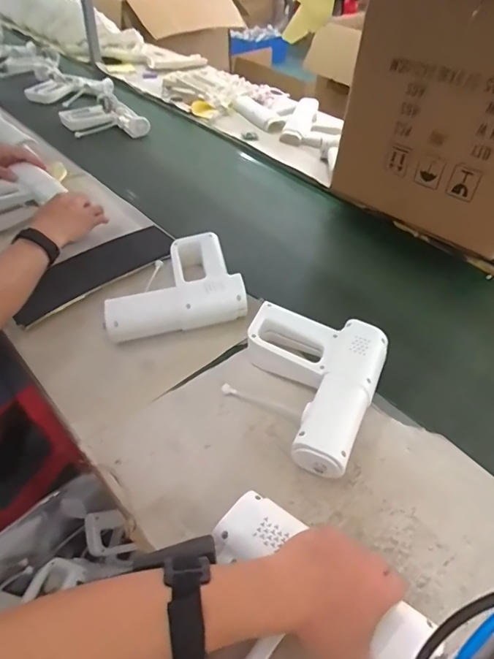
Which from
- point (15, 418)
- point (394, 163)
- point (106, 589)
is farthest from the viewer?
point (15, 418)

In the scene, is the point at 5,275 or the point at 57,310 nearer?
the point at 5,275

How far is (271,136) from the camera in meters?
1.256

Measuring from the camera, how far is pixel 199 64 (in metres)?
1.693

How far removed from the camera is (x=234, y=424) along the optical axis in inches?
22.54

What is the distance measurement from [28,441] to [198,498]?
0.798 meters

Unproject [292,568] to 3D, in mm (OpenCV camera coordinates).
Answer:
(37, 192, 356)

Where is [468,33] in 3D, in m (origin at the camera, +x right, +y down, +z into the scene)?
(0.334, -0.446, 0.667)

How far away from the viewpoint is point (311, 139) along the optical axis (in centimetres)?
122.8

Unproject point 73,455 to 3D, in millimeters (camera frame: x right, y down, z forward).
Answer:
(-464, 337, 1184)

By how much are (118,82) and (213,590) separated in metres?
1.704

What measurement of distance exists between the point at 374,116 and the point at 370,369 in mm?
526

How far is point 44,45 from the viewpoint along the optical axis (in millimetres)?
2021

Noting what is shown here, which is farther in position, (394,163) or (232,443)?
(394,163)

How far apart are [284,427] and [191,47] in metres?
2.481

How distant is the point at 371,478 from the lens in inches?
20.52

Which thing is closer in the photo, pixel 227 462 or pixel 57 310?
pixel 227 462

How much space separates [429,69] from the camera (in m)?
0.732

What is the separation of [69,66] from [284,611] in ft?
6.665

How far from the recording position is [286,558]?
36.4cm

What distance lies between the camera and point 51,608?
31.5 cm

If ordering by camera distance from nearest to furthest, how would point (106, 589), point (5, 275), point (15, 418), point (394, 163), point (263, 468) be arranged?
point (106, 589) < point (263, 468) < point (5, 275) < point (394, 163) < point (15, 418)
